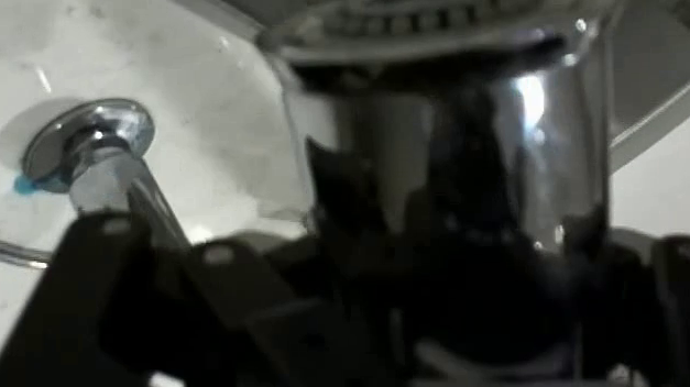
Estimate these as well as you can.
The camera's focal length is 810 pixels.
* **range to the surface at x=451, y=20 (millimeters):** 121
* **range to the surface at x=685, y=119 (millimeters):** 771
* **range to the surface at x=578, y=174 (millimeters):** 127
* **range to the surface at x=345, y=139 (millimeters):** 124
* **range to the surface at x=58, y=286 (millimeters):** 111
